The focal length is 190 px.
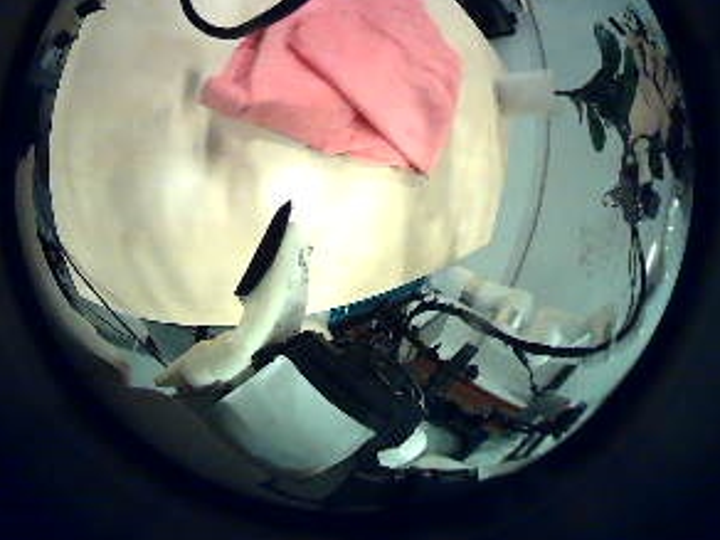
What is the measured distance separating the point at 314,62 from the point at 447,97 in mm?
233

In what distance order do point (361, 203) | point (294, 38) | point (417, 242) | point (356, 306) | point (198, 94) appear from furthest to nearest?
point (356, 306)
point (417, 242)
point (361, 203)
point (198, 94)
point (294, 38)

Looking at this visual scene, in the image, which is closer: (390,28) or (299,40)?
(299,40)

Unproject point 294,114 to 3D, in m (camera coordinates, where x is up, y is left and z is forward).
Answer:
(0.111, 0.052, 0.101)

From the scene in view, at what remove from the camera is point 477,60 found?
0.225m

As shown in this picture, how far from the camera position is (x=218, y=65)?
73 millimetres

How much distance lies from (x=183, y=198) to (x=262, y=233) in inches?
3.99

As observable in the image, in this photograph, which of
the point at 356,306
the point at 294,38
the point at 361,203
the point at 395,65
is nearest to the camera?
the point at 294,38

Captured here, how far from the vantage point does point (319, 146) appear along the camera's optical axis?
0.160 m

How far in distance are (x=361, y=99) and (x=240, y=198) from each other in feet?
0.554

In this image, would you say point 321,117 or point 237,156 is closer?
point 321,117

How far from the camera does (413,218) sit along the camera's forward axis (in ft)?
1.169

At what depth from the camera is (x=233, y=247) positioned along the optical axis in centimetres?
20.7

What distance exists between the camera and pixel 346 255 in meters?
0.310

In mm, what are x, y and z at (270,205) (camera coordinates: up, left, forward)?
(67, 107, 200)

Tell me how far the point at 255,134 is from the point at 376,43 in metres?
0.178

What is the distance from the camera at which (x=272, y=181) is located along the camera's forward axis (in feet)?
0.601

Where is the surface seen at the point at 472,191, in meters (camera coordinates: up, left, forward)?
(0.193, -0.329, 0.462)

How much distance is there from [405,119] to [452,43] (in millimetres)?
315

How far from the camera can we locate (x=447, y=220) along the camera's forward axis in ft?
1.454

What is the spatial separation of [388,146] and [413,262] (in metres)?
0.290

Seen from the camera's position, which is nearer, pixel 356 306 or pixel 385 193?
pixel 385 193

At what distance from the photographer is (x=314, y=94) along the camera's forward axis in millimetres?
91
